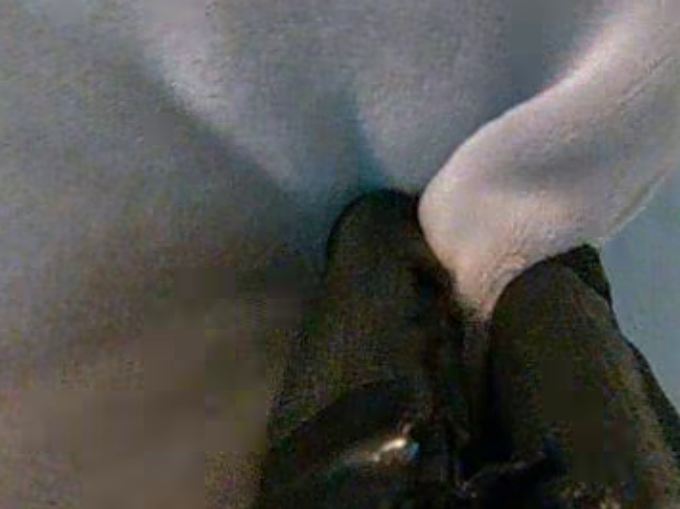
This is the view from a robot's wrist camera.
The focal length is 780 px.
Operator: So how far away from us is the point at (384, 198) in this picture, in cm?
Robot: around 8.3 cm
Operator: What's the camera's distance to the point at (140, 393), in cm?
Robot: around 8.2 cm
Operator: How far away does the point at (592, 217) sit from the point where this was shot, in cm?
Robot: around 7.8 cm
